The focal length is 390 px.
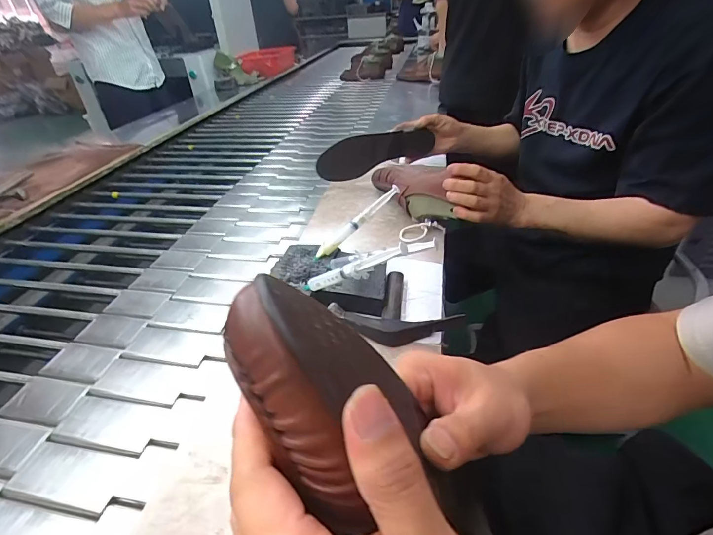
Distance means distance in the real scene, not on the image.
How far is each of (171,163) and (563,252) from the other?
114.6 centimetres

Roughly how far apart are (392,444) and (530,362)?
20.8 centimetres

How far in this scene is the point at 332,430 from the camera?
148mm

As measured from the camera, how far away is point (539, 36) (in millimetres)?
699

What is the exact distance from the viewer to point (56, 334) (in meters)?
0.90

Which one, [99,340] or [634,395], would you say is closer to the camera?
[634,395]

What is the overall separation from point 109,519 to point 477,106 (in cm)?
131.6

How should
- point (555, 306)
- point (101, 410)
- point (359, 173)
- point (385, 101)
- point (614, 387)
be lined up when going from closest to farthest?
point (614, 387), point (101, 410), point (555, 306), point (359, 173), point (385, 101)

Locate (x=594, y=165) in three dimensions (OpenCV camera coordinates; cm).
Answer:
(42.3, -18.2, 70.0)

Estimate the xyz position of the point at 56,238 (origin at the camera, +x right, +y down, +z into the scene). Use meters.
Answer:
(-0.661, -0.064, 0.868)

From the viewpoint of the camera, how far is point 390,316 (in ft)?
1.60

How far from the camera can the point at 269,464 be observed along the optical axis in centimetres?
15.4

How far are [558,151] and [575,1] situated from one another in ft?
0.80

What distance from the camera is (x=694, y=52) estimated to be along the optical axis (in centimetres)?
56.4

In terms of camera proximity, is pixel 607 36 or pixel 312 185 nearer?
pixel 607 36

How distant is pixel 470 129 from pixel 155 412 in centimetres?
81.6

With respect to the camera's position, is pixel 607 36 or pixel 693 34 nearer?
pixel 693 34

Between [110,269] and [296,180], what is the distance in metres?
0.49

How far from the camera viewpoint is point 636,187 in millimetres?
639

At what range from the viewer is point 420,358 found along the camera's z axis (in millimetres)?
258

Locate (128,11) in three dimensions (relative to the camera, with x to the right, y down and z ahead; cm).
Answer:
(-88.5, -99.6, 153.0)

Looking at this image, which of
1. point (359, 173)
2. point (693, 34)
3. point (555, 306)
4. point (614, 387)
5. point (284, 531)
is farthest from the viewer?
point (359, 173)

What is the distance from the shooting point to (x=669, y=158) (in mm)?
607
